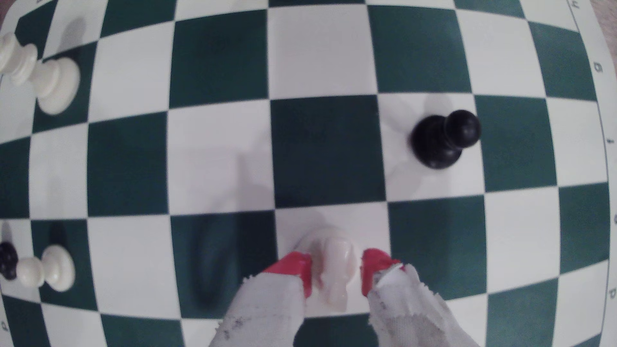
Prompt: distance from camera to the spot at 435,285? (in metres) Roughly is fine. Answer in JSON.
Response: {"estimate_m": 0.13}

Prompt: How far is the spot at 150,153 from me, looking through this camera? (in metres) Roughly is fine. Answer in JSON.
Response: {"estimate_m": 0.13}

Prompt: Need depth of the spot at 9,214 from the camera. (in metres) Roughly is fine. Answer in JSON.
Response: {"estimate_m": 0.12}

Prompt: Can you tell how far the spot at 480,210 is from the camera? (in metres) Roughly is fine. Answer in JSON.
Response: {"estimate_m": 0.13}

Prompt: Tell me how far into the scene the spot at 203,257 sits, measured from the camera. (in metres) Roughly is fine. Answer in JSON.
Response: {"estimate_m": 0.12}

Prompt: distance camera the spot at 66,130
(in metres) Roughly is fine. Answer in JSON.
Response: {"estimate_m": 0.12}

